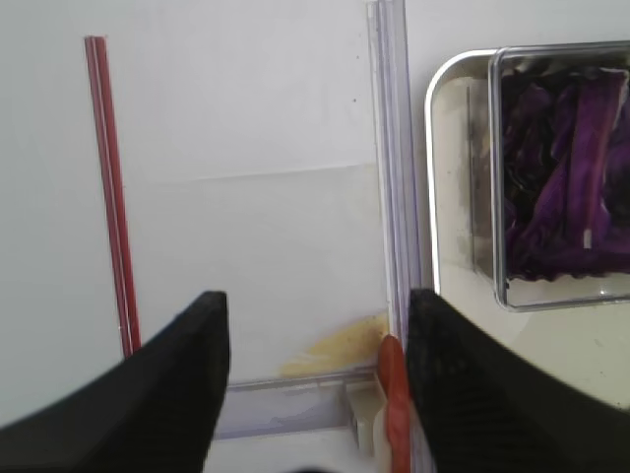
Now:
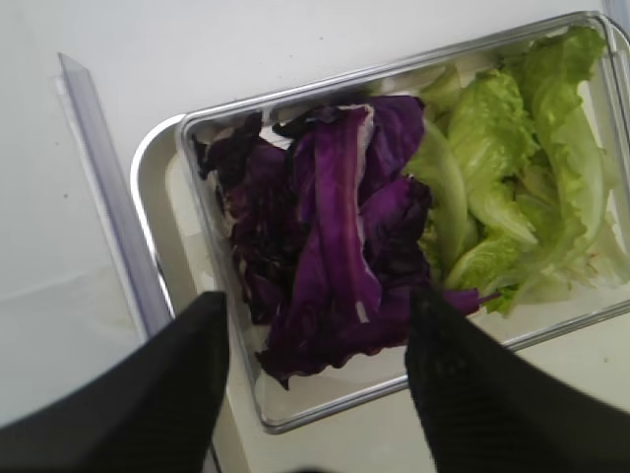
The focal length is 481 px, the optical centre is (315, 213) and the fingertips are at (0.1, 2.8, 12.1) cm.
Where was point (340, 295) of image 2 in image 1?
[570, 222]
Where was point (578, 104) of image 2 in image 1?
out of view
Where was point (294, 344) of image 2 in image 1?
[522, 254]
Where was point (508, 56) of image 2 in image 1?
out of view
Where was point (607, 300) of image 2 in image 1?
out of view
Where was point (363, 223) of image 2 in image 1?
[606, 167]
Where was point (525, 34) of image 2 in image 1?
out of view
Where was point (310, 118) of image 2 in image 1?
[575, 73]
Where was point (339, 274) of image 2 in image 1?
[576, 204]
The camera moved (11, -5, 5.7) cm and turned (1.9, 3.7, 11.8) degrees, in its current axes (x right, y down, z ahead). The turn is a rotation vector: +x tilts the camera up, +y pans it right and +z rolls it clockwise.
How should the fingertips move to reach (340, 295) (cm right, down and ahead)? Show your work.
In image 1: (570, 222)
Lens distortion: small
Corrected for the turn = (570, 222) rotated by (-1.9, -3.7, -11.8) degrees = (530, 190)
Disparity in x = 530 - 340 = 190 px
Pixels from centre = 530 - 315 = 215 px
Depth = (focal length * move right - pixels from centre * move ahead) / disparity = (481 * 11 - 215 * 5.7) / 190 = (5291 - 1225.5) / 190 = 4065.5 / 190 = 21.4 cm
Right of the camera = (x - centre x) * depth / focal length = (340 - 315) * 21.4 / 481 = 1.1 cm
Down from the camera = (y - centre y) * depth / focal length = (295 - 213) * 21.4 / 481 = 3.6 cm
From the fingertips = (right, down, depth) - fingertips = (1.1, 3.6, 21.4) - (0.1, 2.8, 12.1) = (1.0, 0.8, 9.3) cm
Between the fingers? no
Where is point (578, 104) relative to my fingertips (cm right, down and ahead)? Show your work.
In image 1: out of view, so can't triangulate
Depth ~ 21.1 cm
Right of the camera ~ 11.4 cm
Down from the camera ~ -4.7 cm
From the fingertips = (right, down, depth) - fingertips = (11.4, -4.7, 21.1) - (0.1, 2.8, 12.1) = (11.3, -7.5, 9.0) cm
Between the fingers? no
